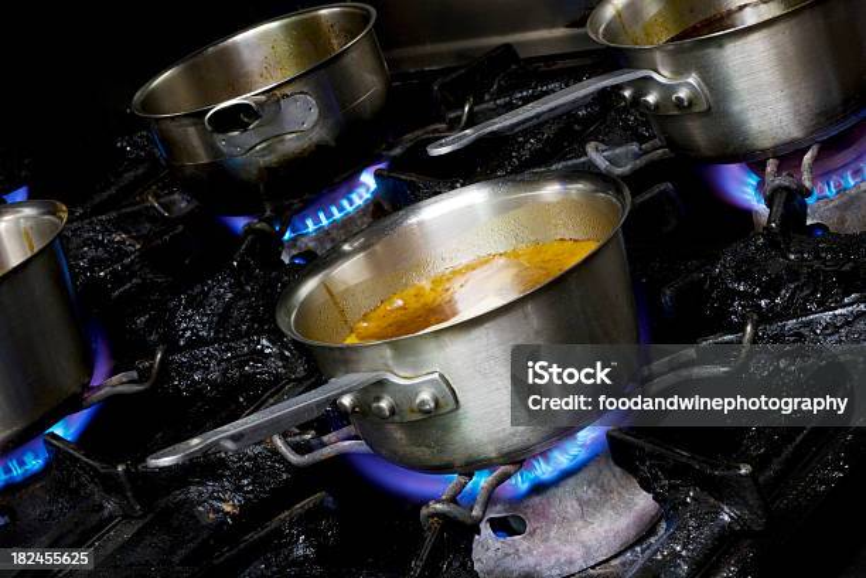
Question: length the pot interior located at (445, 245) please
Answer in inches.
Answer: ~8.3 inches.

